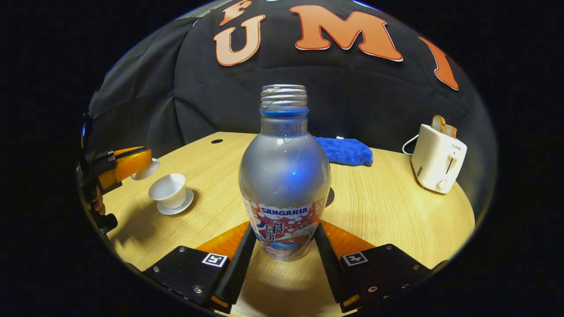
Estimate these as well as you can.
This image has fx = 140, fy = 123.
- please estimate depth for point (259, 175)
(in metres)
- 0.07 metres
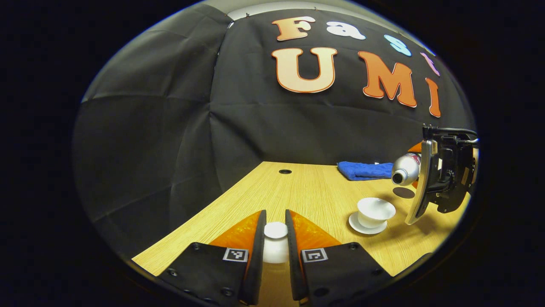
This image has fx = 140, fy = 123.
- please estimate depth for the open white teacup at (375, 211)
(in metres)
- 0.18 metres
